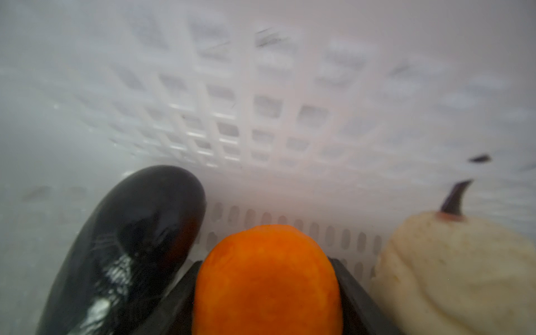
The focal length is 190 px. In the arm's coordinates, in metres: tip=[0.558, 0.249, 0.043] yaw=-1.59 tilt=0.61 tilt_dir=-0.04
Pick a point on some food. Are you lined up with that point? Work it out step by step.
Food: at (267, 286)
Spot straight below the gripper: (262, 269)
Error right in the picture ≈ 0.001 m
Error up in the picture ≈ 0.005 m, after correcting for the viewing angle (in raw pixels, the point is below the landing spot)
Picture right, in the arm's axes = (cos(yaw), sin(yaw)) = (cos(-1.59), sin(-1.59)) = (-0.019, -1.000)
Picture up, in the arm's axes = (-sin(yaw), cos(yaw)) = (1.000, -0.019)
Move = error right × picture right + error up × picture up = 0.001 × (-0.019, -1.000) + 0.005 × (1.000, -0.019) = (0.005, -0.001) m
Target = tip + move = (0.558, 0.249) + (0.005, -0.001) = (0.563, 0.248) m
Length of the move = √(0.005² + (-0.001)²) = 0.005 m
Lined up (within 0.02 m)? 0.005 < 0.02, so yes
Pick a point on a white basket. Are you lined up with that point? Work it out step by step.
White basket: at (326, 109)
Spot straight below the gripper: (262, 269)
Error right in the picture ≈ 0.018 m
Error up in the picture ≈ 0.057 m
Picture right, in the arm's axes = (cos(yaw), sin(yaw)) = (cos(-1.59), sin(-1.59)) = (-0.019, -1.000)
Picture up, in the arm's axes = (-sin(yaw), cos(yaw)) = (1.000, -0.019)
Move = error right × picture right + error up × picture up = 0.018 × (-0.019, -1.000) + 0.057 × (1.000, -0.019) = (0.057, -0.019) m
Target = tip + move = (0.558, 0.249) + (0.057, -0.019) = (0.615, 0.230) m
Length of the move = √(0.057² + (-0.019)²) = 0.060 m
Lined up (within 0.02 m)? 0.060 ≥ 0.02, so no
